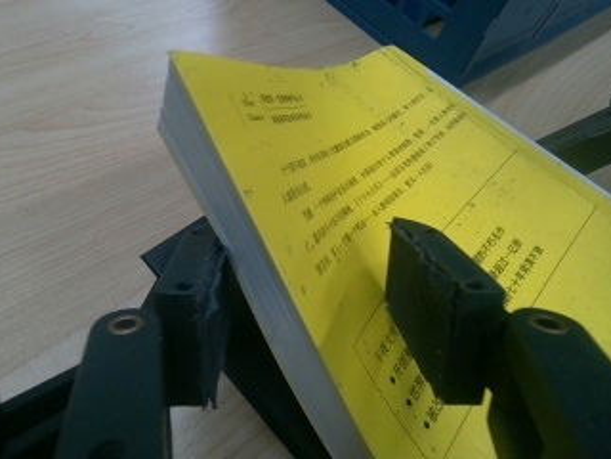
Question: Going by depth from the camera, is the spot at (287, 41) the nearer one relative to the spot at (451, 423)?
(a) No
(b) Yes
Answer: a

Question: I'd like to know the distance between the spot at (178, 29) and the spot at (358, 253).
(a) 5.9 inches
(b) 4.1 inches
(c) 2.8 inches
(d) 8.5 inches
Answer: d

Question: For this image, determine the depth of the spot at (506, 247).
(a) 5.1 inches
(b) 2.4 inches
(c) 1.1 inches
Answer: a

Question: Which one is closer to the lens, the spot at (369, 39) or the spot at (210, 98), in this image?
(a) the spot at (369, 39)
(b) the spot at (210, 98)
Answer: b

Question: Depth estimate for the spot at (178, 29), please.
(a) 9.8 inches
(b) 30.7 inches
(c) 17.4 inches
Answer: a

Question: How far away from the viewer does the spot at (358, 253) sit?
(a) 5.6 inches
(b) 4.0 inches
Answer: b

